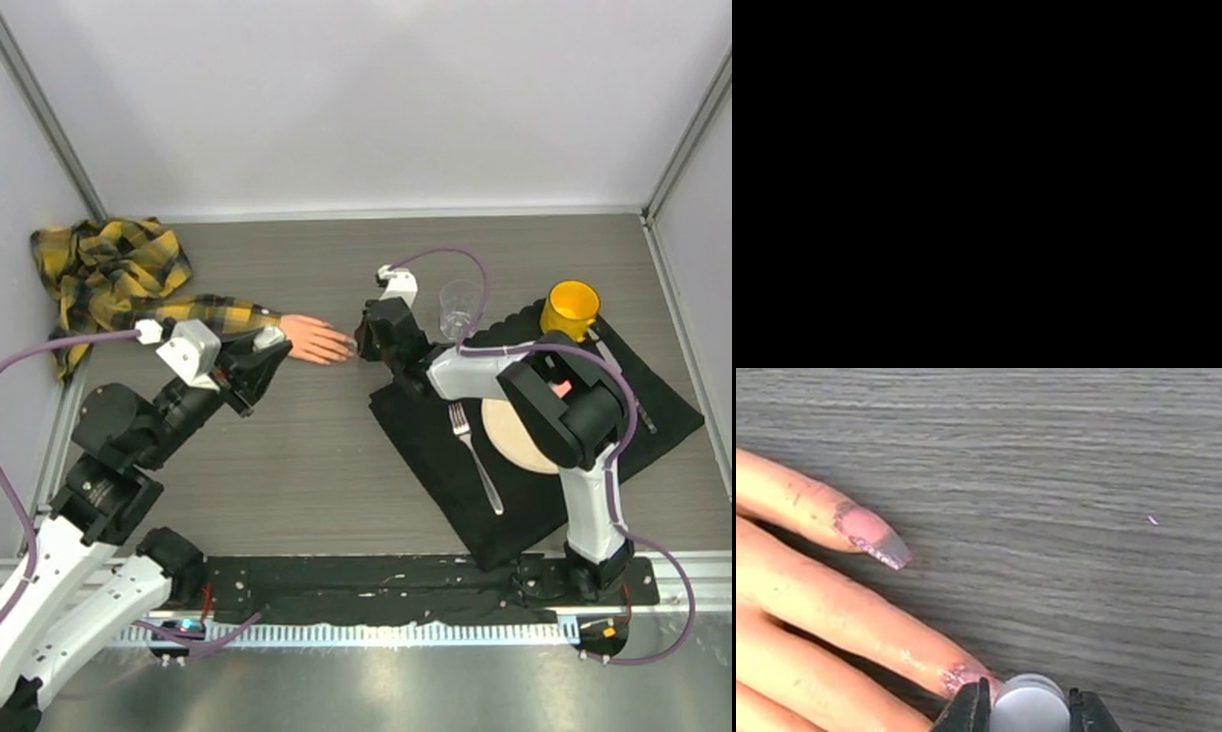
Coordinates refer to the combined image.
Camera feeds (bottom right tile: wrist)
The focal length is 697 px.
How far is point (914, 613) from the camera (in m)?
0.197
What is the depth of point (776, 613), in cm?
18.2
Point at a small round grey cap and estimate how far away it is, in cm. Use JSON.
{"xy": [1029, 724], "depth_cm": 12.7}
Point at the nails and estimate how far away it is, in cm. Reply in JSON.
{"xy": [873, 539], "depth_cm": 18.6}
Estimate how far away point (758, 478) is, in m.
0.194
